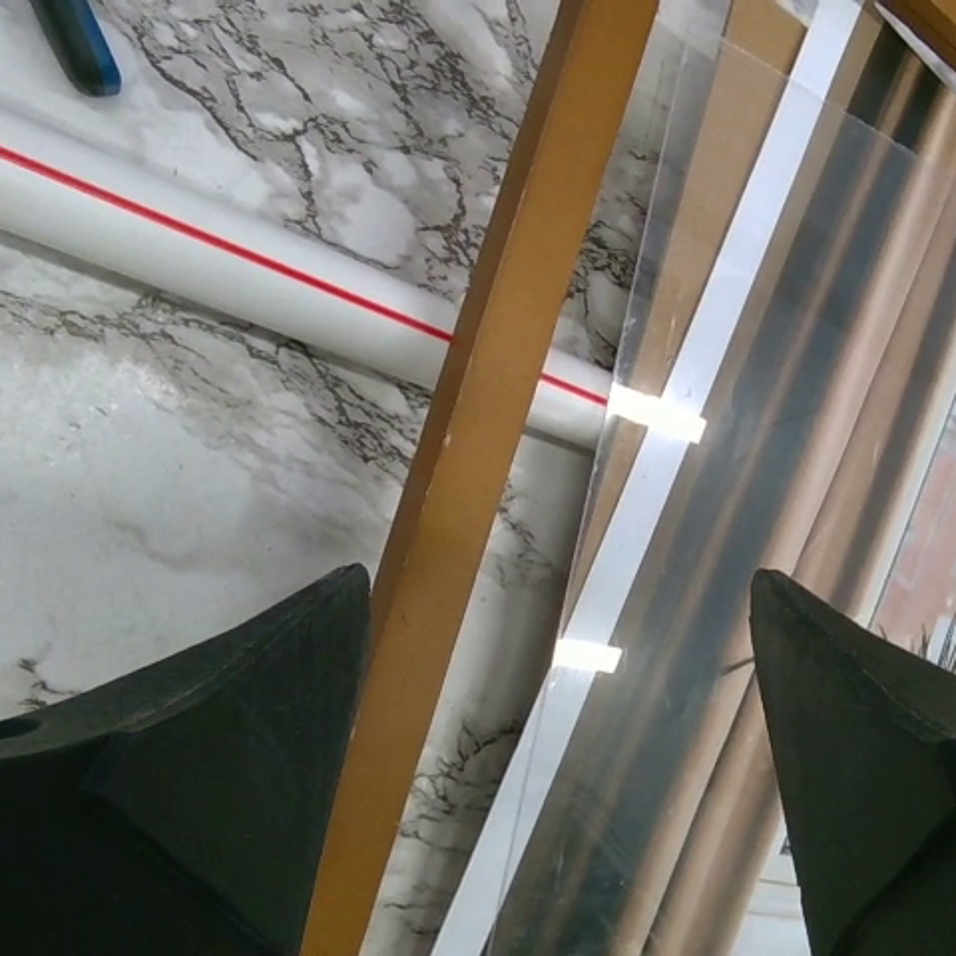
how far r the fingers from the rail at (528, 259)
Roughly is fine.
It's 94 mm.
